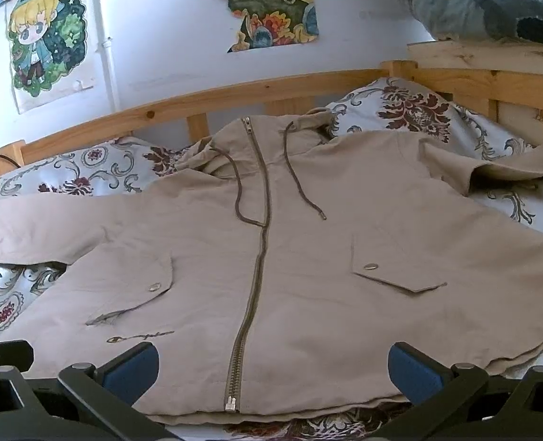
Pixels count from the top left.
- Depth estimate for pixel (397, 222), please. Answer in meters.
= 0.428
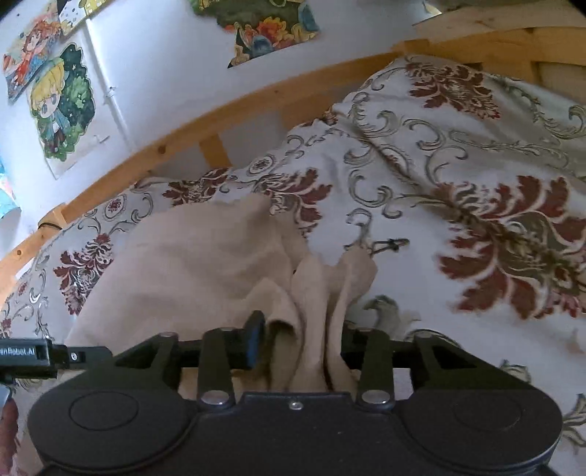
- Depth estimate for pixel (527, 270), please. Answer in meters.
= 0.148
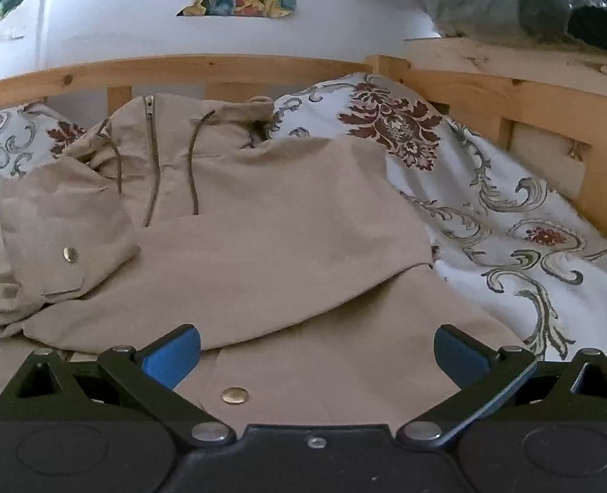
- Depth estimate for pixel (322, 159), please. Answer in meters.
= 0.390
